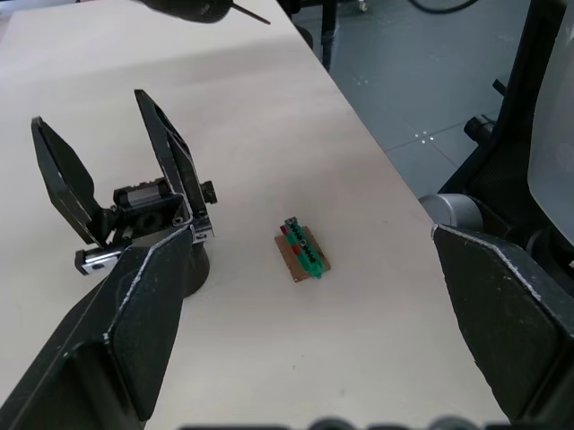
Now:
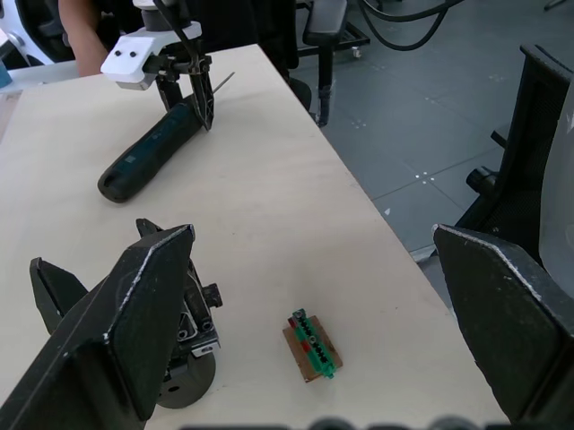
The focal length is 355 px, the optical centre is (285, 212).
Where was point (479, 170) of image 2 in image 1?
[477, 118]
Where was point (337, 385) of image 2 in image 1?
[324, 285]
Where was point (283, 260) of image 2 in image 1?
[278, 177]
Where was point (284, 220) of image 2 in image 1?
[280, 142]
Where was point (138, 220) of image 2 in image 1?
[136, 91]
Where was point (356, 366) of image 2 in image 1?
[343, 270]
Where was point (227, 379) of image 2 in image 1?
[220, 278]
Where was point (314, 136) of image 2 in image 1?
[313, 67]
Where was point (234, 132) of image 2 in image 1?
[233, 60]
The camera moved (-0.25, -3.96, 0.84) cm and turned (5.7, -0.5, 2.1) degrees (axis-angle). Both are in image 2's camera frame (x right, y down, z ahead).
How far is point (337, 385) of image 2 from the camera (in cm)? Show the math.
In image 1: (324, 285)
Lens distortion: small
Without the rotation = (324, 285) rotated by (-5.7, 0.5, -2.1) degrees = (332, 321)
Parallax in y = 321 - 385 = -64 px
Pixels from centre = 321 - 212 = 109 px
Depth = (focal length × move down - pixels from centre × move ahead) / parallax = (355 × (-3.96) - 109 × 0.84) / (-64) = (-1405.8 - 91.56) / (-64) = -1497.36 / (-64) = 23.4 cm
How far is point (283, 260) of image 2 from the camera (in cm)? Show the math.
In image 1: (278, 177)
Lens distortion: small
Without the rotation = (278, 177) rotated by (-5.7, 0.5, -2.1) degrees = (281, 213)
Parallax in y = 213 - 260 = -47 px
Pixels from centre = 213 - 212 = 1 px
Depth = (focal length × move down - pixels from centre × move ahead) / parallax = (355 × (-3.96) - 1 × 0.84) / (-47) = (-1405.8 - 0.84) / (-47) = -1406.64 / (-47) = 29.9 cm
